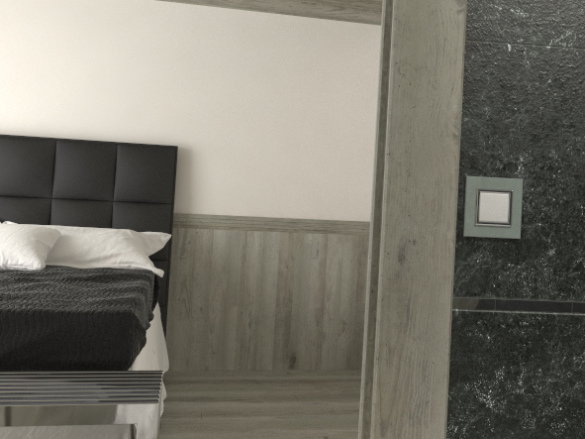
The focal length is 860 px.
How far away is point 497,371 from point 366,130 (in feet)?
16.5

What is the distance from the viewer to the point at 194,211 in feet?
21.7

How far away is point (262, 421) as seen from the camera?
16.9ft

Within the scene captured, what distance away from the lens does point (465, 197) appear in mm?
1805

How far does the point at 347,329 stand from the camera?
6770mm

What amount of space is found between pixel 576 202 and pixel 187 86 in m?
5.08

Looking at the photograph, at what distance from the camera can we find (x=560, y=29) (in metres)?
1.79

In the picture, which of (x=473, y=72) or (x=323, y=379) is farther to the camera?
(x=323, y=379)

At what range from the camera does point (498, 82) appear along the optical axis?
1.81 m

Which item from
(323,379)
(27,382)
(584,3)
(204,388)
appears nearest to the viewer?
(584,3)

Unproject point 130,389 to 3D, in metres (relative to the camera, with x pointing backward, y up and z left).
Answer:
(-3.31, -0.61, 0.57)

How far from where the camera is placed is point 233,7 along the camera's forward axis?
6.61 m

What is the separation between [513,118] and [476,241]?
276 mm

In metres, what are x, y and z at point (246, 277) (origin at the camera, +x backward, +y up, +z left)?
(-6.67, -0.43, 0.33)

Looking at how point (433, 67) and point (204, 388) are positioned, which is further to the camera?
point (204, 388)

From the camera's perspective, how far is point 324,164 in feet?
22.1

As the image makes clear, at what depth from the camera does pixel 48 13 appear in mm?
6472

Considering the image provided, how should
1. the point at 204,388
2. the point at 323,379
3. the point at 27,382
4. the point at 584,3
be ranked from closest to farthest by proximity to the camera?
the point at 584,3 < the point at 27,382 < the point at 204,388 < the point at 323,379

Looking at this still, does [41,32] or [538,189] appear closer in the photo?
[538,189]

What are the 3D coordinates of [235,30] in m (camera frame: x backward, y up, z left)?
(-6.62, 1.42, 0.42)

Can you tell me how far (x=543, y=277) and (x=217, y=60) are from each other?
5101mm

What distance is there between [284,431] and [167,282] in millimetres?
1900

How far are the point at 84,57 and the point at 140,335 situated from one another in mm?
3275
